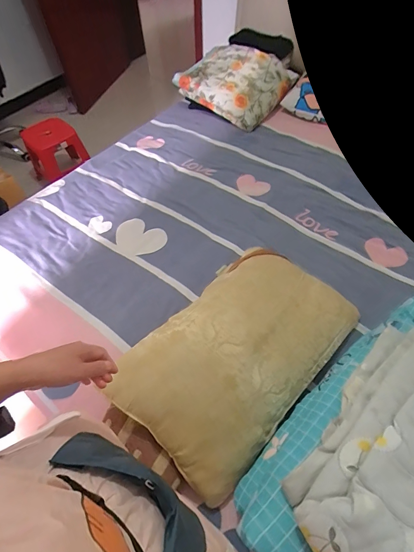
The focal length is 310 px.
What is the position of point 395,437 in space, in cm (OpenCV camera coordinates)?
(31.5, 26.9, 51.5)

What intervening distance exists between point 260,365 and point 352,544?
1.153 ft

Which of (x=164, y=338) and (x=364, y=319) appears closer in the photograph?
(x=164, y=338)

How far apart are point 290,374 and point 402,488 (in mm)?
313

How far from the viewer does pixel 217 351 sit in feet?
2.341

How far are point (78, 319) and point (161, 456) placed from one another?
518 mm

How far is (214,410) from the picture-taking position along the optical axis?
0.704m

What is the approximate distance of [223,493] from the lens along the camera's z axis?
2.282 ft

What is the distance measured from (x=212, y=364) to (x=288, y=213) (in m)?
0.713

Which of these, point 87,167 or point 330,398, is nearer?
point 330,398

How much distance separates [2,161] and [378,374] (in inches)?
96.87

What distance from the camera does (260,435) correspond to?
0.729 m

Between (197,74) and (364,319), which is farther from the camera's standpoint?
(197,74)

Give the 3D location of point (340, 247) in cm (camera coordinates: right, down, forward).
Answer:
(46.9, -9.9, 108.4)

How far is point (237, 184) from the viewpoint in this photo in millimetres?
1293

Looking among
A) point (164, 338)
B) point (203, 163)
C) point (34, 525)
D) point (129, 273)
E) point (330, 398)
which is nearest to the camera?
point (34, 525)

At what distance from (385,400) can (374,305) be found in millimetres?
576

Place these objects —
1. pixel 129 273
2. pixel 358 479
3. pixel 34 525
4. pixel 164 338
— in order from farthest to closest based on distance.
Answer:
pixel 129 273 > pixel 164 338 > pixel 358 479 > pixel 34 525

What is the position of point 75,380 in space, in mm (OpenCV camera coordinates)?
(-174, 138, 409)

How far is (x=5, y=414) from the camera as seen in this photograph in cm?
38.6

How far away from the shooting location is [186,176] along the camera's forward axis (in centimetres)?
135.1

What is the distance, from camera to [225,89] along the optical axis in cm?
145.6

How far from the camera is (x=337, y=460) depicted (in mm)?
513
